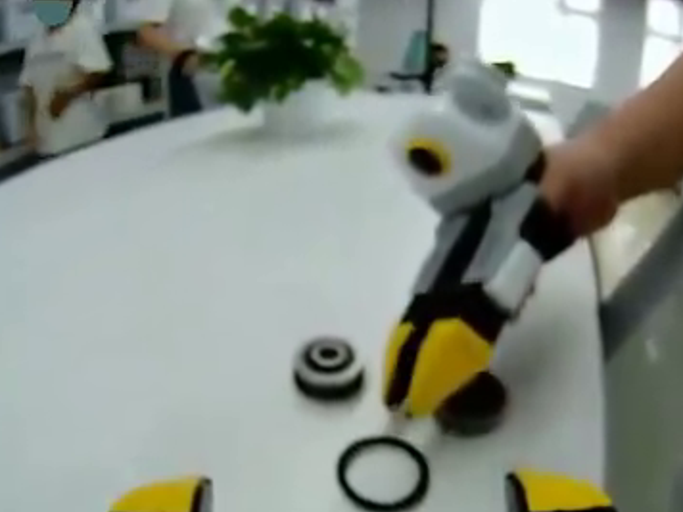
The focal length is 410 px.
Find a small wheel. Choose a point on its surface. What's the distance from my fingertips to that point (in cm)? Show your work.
Where the fingertips would meet: pixel (362, 482), depth: about 11.6 cm
Small wheel: pixel (329, 374), depth: about 22.7 cm
Forward = object depth - fingertip depth = 22.7 - 11.6 = 11.1 cm
Right of the fingertips: about -1.6 cm
Down from the fingertips: about -1.1 cm
Total distance = sqrt(forward^2 + right^2 + down^2) = sqrt(11.1^2 + (-1.6)^2 + (-1.1)^2) = 11.3 cm
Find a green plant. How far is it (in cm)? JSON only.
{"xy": [265, 58], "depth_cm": 71.1}
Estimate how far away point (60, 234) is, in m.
0.435
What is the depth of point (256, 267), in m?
0.364
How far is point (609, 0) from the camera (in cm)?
315.3
